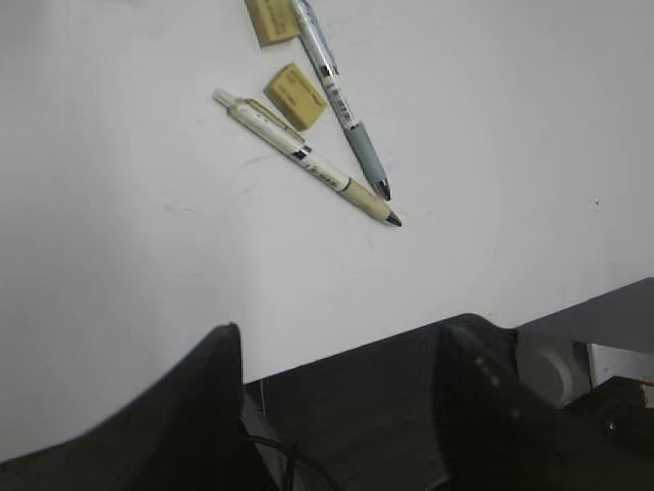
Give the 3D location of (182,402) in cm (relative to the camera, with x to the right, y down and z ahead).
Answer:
(-2.4, 2.9, 8.4)

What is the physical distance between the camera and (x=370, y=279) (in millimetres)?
323

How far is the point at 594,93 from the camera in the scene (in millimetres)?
483

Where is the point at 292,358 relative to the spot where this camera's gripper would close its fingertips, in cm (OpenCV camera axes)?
(-2.3, 4.0, 16.8)

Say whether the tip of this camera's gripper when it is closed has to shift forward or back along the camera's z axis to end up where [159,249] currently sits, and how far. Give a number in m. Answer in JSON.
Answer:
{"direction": "forward", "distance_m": 0.125}

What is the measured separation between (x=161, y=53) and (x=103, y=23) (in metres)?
0.028

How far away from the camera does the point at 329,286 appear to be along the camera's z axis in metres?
0.304

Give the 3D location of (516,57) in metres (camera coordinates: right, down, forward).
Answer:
(0.154, -0.138, 0.413)

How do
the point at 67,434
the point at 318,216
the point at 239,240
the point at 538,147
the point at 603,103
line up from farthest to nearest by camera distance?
the point at 603,103 → the point at 538,147 → the point at 318,216 → the point at 239,240 → the point at 67,434

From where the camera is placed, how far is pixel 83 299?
225mm

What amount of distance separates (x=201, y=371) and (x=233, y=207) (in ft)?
0.591

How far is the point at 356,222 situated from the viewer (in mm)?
316

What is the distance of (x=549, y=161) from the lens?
0.439 metres

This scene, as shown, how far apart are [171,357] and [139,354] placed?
1.5 cm

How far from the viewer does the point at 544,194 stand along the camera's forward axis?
1.427 feet

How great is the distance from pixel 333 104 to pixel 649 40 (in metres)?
0.447

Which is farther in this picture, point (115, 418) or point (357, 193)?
point (357, 193)

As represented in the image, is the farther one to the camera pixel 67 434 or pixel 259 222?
pixel 259 222

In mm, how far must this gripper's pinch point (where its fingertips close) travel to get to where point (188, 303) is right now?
151

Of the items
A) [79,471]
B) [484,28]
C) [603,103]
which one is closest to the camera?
[79,471]

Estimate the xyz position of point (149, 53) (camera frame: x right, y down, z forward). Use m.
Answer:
(-0.085, -0.083, 0.243)

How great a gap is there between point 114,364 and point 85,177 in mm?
86

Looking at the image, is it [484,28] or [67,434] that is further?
[484,28]

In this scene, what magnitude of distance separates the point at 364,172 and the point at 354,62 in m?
0.068

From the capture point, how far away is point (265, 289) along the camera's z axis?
27.8 cm

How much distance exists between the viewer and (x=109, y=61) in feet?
0.764

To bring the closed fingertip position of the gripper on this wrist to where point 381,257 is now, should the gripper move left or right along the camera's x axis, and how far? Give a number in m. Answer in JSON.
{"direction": "right", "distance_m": 0.033}
